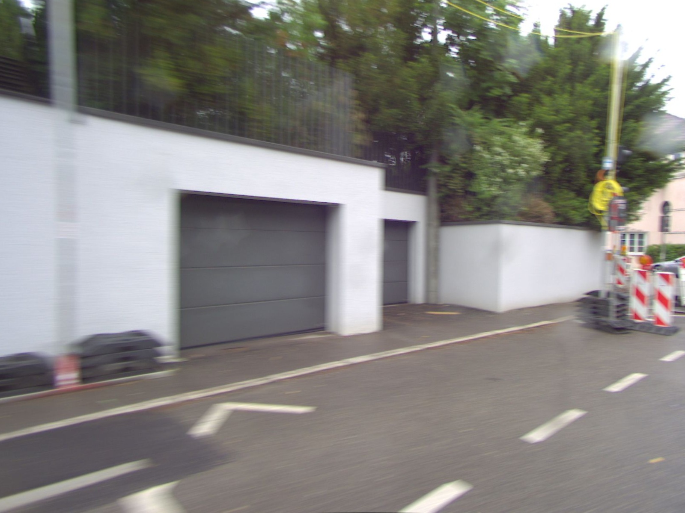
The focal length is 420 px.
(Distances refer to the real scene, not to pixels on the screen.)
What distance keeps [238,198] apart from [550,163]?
347 inches

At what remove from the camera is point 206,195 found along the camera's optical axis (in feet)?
19.3

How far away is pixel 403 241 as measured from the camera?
11037 millimetres

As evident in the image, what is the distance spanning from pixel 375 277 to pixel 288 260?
156 centimetres

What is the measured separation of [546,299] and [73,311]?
10.5 meters

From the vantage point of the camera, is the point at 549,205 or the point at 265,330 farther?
the point at 549,205

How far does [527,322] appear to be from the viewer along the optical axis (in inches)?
324

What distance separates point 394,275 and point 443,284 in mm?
1321

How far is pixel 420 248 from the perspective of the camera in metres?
11.0

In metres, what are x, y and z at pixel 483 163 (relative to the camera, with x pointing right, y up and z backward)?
(3.37, 2.13, -9.84)

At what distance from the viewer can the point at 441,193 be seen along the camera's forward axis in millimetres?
11140

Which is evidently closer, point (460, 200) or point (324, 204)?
point (324, 204)

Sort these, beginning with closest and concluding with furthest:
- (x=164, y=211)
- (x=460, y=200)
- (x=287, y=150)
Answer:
(x=164, y=211)
(x=287, y=150)
(x=460, y=200)

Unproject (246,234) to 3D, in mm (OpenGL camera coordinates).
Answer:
(-1412, 321, -6381)

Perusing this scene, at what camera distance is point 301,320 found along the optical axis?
704 cm

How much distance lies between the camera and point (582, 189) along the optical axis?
11870 millimetres

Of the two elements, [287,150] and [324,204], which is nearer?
[287,150]

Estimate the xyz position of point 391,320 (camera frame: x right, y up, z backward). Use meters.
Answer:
(0.94, -1.18, -8.01)

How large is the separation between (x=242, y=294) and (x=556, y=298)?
9.04 metres

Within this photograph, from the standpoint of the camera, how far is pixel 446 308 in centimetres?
1072

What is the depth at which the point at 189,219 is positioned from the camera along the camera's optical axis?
227 inches

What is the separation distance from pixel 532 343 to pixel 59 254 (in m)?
6.45

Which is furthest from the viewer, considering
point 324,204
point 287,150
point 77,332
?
point 324,204
